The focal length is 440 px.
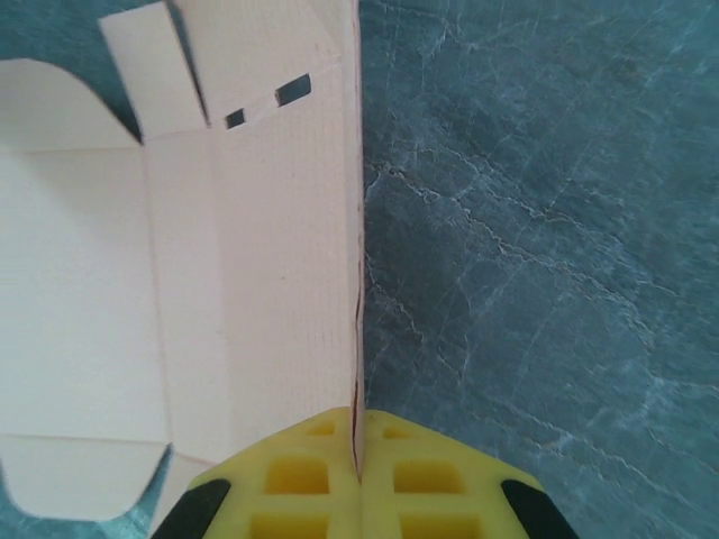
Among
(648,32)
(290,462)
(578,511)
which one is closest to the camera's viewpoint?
(290,462)

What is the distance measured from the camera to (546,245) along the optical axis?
18.3 centimetres

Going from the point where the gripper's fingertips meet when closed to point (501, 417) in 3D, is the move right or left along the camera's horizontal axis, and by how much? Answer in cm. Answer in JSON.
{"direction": "right", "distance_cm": 6.0}

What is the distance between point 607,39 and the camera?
6.83 inches

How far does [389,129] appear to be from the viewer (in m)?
0.19

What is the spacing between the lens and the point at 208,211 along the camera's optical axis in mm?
185

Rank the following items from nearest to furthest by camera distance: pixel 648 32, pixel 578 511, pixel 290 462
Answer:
pixel 290 462
pixel 648 32
pixel 578 511

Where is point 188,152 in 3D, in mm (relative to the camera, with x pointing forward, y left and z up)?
(184, 74, 48)

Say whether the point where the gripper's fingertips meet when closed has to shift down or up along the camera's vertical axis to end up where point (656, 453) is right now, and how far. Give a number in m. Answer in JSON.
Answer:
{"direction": "down", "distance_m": 0.045}

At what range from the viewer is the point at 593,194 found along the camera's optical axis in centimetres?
17.9

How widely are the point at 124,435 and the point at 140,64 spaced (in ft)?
0.55

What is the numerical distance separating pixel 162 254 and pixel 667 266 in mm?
214

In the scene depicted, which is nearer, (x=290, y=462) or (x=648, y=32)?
(x=290, y=462)

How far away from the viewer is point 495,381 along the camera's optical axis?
19.1 cm

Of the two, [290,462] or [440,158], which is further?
[440,158]

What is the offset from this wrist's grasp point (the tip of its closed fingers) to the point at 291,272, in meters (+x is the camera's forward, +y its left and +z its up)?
(0.084, 0.030, 0.033)

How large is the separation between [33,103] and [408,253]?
7.02 inches

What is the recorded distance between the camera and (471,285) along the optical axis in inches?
7.43

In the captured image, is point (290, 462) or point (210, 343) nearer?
point (290, 462)

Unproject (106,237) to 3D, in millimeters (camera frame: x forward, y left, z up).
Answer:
(196, 116, 13)

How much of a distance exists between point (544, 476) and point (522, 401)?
0.04 metres

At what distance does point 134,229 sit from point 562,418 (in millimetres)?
205

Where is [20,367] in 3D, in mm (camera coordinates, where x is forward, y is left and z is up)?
(209, 165, -49)

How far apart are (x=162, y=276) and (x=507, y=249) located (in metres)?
0.15

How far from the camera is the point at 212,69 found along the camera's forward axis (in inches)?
6.87

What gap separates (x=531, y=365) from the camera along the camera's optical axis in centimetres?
18.9

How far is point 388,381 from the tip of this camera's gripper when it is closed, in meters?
0.10
